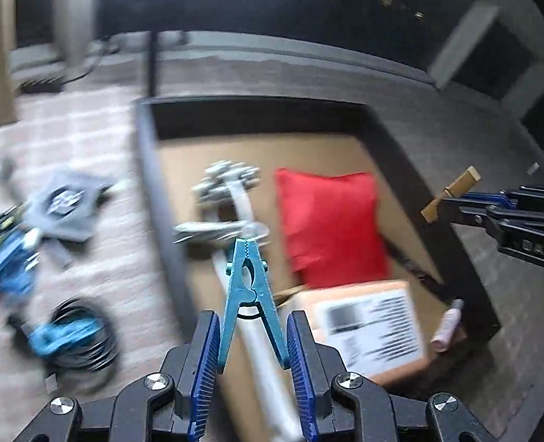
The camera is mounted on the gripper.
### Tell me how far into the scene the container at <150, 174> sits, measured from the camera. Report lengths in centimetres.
24.2

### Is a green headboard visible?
no

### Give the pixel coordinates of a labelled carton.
<368, 326>

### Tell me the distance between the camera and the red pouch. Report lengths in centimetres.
28.3

